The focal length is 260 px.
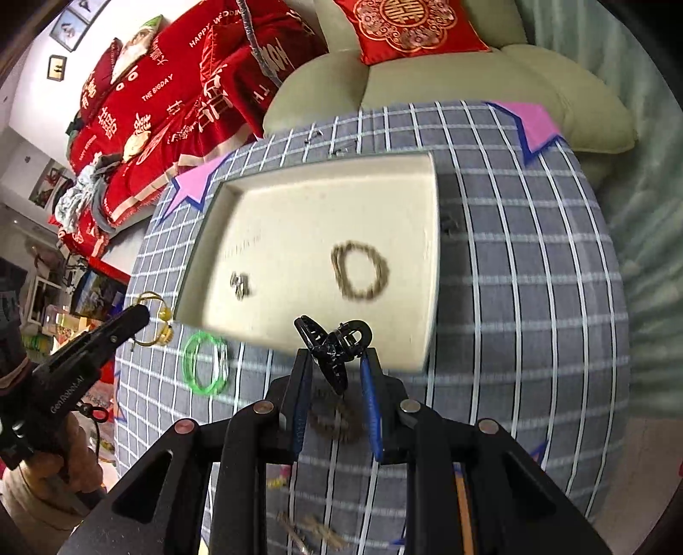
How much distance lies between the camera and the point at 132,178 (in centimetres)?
99.1

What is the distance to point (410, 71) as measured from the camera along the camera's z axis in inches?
19.26

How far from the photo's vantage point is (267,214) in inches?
12.45

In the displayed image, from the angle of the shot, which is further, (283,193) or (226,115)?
(226,115)

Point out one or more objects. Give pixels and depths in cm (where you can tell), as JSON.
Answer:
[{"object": "dark brown beaded ring", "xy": [335, 420]}, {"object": "black hair clip", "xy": [331, 346], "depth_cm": 11.8}, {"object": "brown beaded bracelet", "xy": [361, 271]}, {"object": "green translucent bangle", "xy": [205, 363]}]

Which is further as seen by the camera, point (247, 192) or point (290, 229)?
point (247, 192)

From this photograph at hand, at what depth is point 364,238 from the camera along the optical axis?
257mm

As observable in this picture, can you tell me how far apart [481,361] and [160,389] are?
0.406m

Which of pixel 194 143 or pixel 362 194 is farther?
pixel 194 143

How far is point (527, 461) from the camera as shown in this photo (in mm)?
46

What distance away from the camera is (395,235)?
9.74 inches

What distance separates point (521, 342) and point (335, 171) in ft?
0.866

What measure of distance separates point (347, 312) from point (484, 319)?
0.405 feet

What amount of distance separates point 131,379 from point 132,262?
1.609 m

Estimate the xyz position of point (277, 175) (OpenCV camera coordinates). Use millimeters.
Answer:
(-74, -149, 307)

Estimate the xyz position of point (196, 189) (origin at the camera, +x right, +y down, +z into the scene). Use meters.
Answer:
(-0.263, -0.195, 0.423)

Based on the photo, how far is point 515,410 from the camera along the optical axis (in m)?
0.164

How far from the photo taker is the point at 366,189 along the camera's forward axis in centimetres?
27.6
